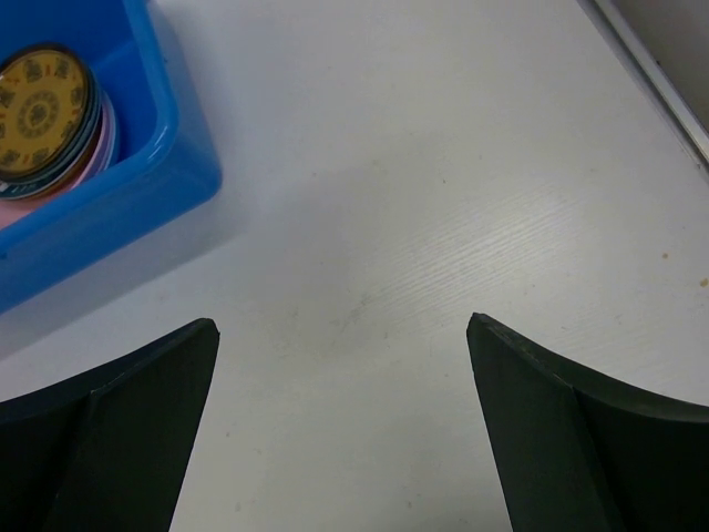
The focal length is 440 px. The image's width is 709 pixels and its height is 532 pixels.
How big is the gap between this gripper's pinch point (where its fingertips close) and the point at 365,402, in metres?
0.24

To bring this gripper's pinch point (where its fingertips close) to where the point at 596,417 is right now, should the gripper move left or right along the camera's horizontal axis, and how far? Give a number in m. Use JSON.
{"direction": "right", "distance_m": 0.044}

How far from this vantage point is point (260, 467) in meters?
0.38

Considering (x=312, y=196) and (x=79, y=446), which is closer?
(x=79, y=446)

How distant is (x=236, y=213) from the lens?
1.443 feet

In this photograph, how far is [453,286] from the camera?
0.37 metres

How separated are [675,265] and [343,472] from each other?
0.31 meters

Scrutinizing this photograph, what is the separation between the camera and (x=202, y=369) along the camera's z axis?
0.444ft

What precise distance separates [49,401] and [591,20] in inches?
19.10

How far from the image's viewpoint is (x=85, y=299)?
0.47 meters

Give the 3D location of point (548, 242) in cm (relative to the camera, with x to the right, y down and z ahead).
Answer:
(15.8, -2.2, 35.8)

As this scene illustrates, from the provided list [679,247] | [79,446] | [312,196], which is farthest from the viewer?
[312,196]

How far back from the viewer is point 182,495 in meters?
0.39

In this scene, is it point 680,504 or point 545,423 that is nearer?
point 680,504

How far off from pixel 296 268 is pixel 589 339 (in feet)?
0.83

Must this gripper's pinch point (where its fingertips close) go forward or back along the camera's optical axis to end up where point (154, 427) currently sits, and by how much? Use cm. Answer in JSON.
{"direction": "back", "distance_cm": 4.6}

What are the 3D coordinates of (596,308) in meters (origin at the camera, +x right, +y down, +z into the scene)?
(0.187, 0.031, 0.339)

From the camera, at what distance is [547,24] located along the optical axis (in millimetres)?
398

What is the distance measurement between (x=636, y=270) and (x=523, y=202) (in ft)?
0.33

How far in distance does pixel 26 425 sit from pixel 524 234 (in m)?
0.36

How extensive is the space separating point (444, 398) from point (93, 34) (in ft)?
1.81

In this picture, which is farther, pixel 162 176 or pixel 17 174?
pixel 17 174

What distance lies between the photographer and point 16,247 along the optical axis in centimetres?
35.4

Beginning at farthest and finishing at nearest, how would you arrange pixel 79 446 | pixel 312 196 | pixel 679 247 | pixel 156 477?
pixel 312 196, pixel 679 247, pixel 156 477, pixel 79 446

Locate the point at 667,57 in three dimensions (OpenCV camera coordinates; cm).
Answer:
(26.6, -18.2, 37.0)

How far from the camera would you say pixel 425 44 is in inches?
16.76

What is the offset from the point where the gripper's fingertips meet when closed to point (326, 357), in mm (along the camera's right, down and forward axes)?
(-21, 58, 236)
